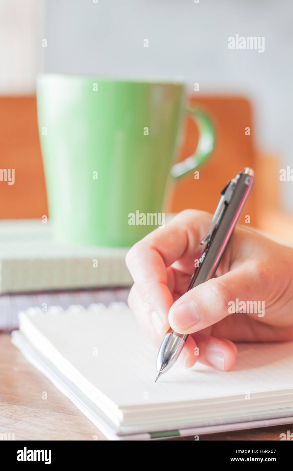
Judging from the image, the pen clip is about 4 centimeters long.
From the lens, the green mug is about 59 centimeters away.
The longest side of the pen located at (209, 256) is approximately 12 centimeters.
